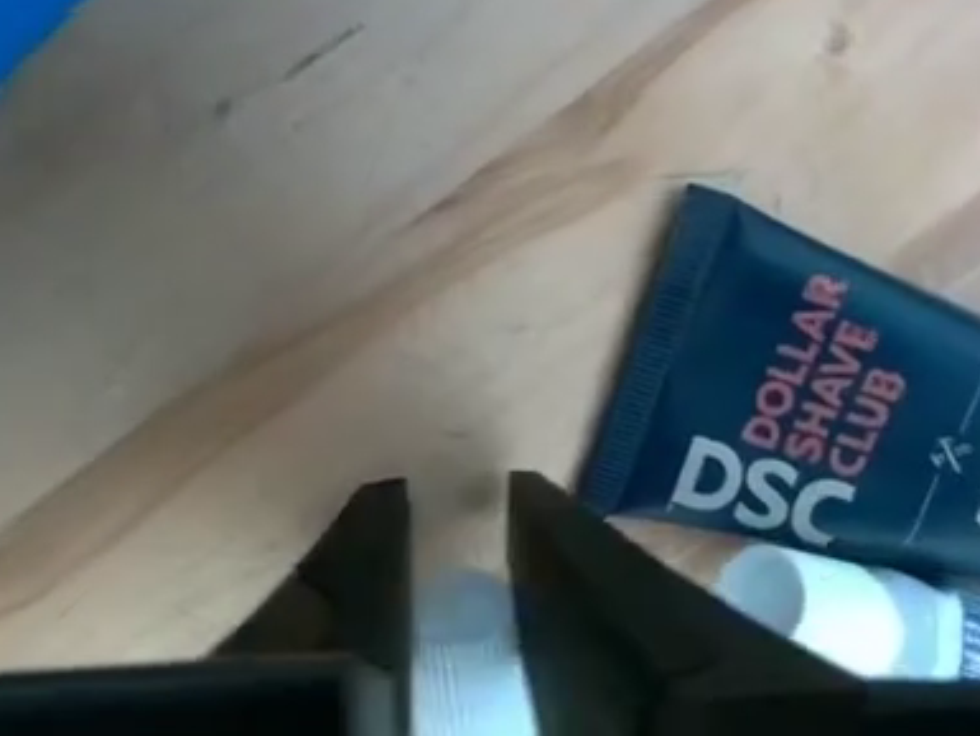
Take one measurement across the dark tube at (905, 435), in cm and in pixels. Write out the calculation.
True size ≈ 3.7 cm
Edges: (882, 562), (932, 297)
Apparent size = √((932 - 882)² + (562 - 297)²) = 270 px
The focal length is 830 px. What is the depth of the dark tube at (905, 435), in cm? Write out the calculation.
Depth = focal length · true size / apparent size = 830 · 3.7 / 270 = 11.4 cm
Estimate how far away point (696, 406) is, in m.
0.110
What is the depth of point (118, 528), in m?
0.102
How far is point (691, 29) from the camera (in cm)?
10.4
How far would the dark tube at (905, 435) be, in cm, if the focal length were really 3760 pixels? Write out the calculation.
Depth = focal length · true size / apparent size = 3760 · 3.7 / 270 = 51.5 cm
